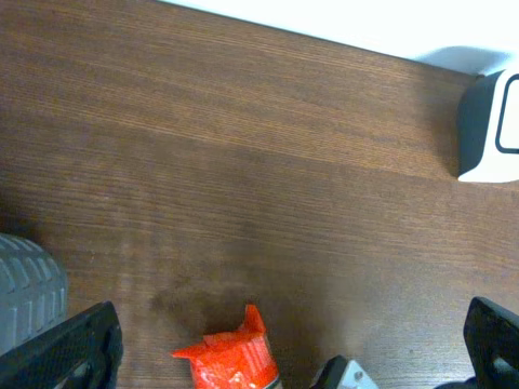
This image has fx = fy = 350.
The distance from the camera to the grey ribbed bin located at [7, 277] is 23 cm.
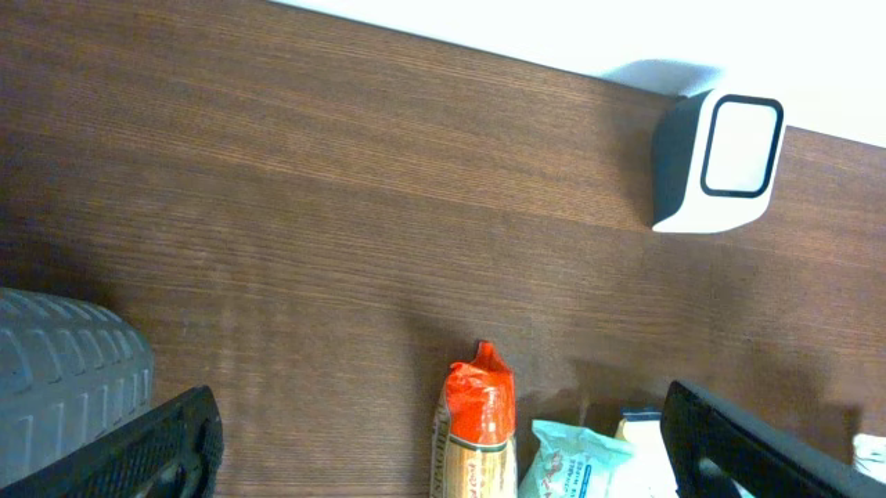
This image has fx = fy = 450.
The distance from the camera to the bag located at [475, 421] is 33 cm.
